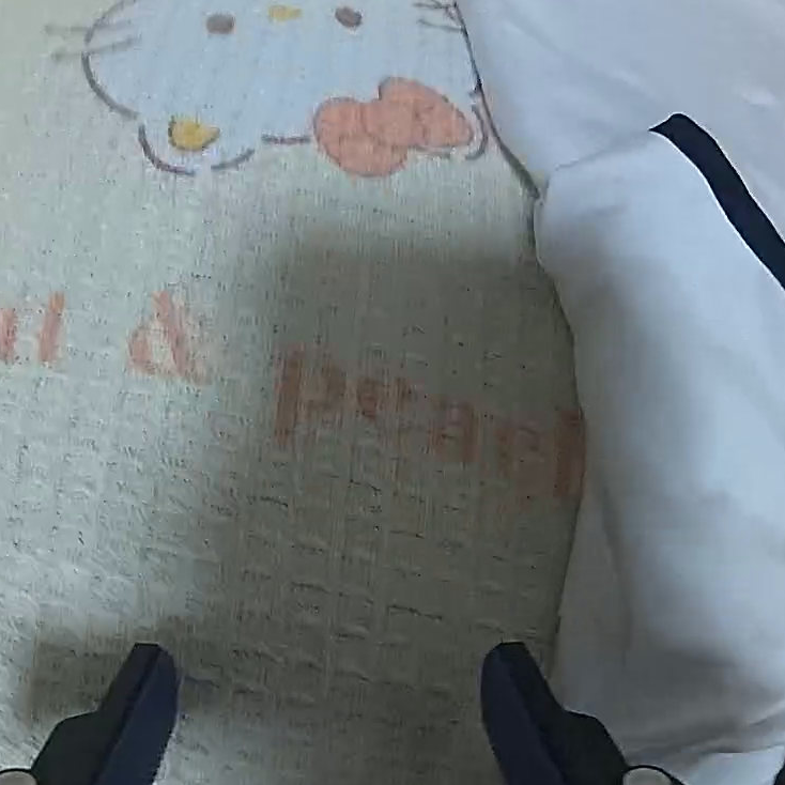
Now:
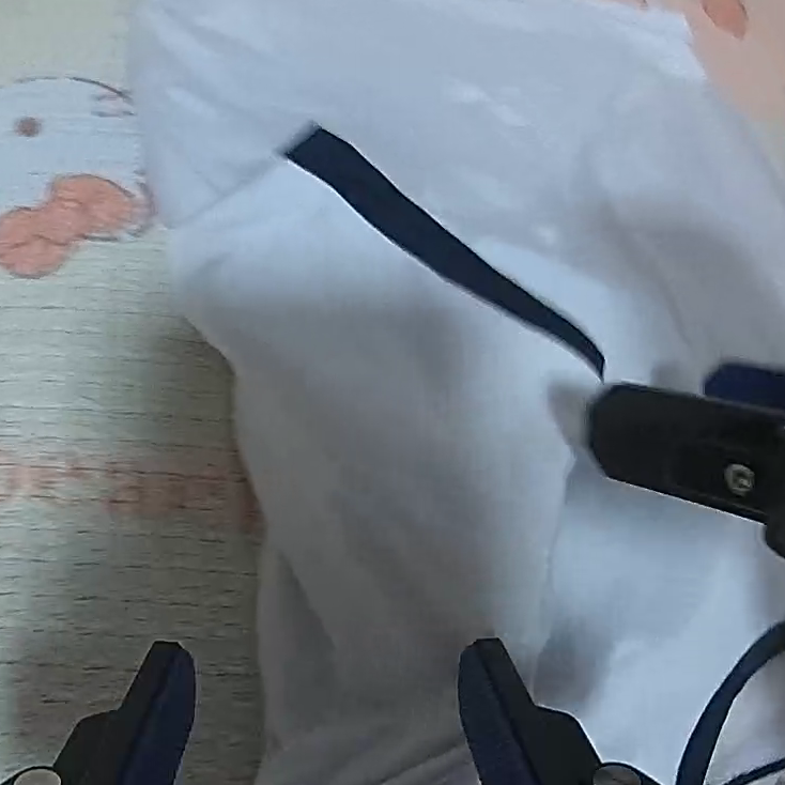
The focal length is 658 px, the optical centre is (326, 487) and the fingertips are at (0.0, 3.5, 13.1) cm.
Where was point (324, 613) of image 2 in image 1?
[631, 594]
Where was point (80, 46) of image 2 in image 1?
out of view
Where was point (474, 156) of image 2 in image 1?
[770, 165]
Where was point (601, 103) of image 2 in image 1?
out of view
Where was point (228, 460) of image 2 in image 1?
[554, 417]
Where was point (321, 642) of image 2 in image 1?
[623, 621]
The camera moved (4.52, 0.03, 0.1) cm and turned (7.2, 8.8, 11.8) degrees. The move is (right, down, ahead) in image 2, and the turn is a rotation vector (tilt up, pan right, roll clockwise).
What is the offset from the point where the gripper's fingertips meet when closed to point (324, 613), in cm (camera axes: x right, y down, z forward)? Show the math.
In image 1: (631, 594)
Lens distortion: too large to triangulate
Depth ≈ 12.4 cm
Right of the camera = (x - centre x) · depth / focal length = (324 - 326) · 12.4 / 658 = 0.0 cm
Down from the camera = (y - centre y) · depth / focal length = (613 - 487) · 12.4 / 658 = 2.4 cm
Offset = (right, down, depth) - fingertips = (0.0, 2.4, 12.4) - (0.0, 3.5, 13.1) = (0.0, -1.1, -0.7) cm
Between the fingers? maybe
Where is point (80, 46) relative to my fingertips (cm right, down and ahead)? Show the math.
In image 1: out of view, so can't triangulate
Depth ≈ 16.9 cm
Right of the camera ≈ -8.1 cm
Down from the camera ≈ -14.5 cm
Offset = (right, down, depth) - fingertips = (-8.1, -14.5, 16.9) - (0.0, 3.5, 13.1) = (-8.1, -18.0, 3.8) cm
Between the fingers? no
